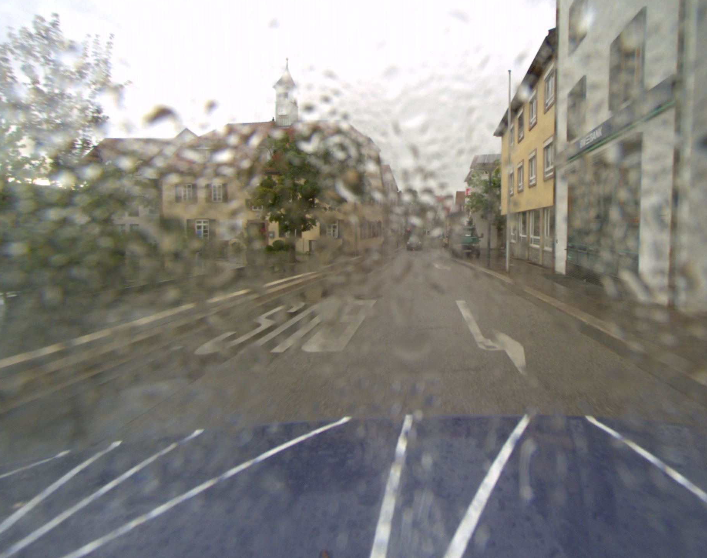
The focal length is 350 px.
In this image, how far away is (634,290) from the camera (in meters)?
7.22

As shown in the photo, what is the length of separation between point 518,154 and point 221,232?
957 inches

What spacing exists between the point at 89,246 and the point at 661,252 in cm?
1204

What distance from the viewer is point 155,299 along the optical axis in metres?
10.1

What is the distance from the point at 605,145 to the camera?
8.31 m

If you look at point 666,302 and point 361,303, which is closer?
point 666,302

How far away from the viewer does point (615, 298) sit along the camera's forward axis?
7.87 metres

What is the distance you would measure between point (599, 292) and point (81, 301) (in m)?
12.6

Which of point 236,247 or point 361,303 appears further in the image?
point 236,247

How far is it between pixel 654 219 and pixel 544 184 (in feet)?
33.2

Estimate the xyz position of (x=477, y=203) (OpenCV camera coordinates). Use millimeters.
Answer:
(13991, -8377, 36673)

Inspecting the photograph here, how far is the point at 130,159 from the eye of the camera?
37587mm

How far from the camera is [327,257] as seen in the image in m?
29.0

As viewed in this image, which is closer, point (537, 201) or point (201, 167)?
point (537, 201)

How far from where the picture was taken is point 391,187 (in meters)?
73.0

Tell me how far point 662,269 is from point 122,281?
42.5 ft

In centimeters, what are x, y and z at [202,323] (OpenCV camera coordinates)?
(-278, 78, 744)

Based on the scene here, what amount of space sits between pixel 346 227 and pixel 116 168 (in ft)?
85.3

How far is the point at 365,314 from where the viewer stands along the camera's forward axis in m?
8.02

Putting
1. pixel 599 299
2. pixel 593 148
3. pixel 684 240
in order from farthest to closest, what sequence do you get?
pixel 593 148 → pixel 599 299 → pixel 684 240

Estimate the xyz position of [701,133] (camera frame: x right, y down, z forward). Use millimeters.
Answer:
(6087, -2510, 4978)

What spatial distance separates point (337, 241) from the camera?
2889 centimetres

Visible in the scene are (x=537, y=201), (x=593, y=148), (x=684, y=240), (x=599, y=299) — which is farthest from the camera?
(x=537, y=201)
